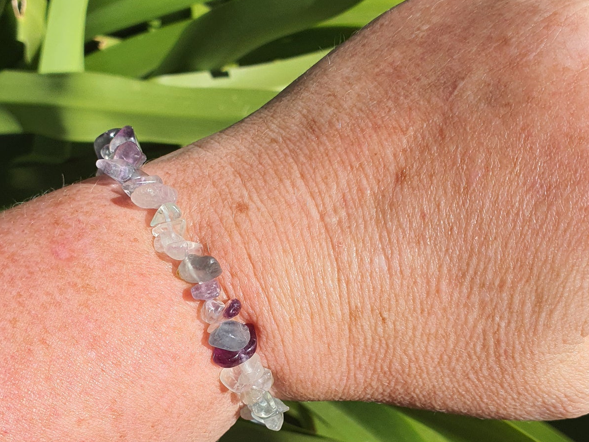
How far is the spot at (64, 219) from where the picture was taken?
17.5 cm, roughly.
Could you estimate how far the bracelet near (197, 274) is from the camera?
Around 17.1 cm.
How far into the scene is the spot at (269, 7), counting from the camera?
24.6 cm.
Determine the distance from the bracelet near (197, 274) to the spot at (236, 401).
I get 2.9 cm.
The spot at (449, 177) — depth?
17.2 cm from the camera.
the camera and the spot at (236, 401) less than 23 cm apart? Yes or no?
Yes
How far is the spot at (64, 219) from the spot at (449, 177)?
Looks like 7.6 cm.
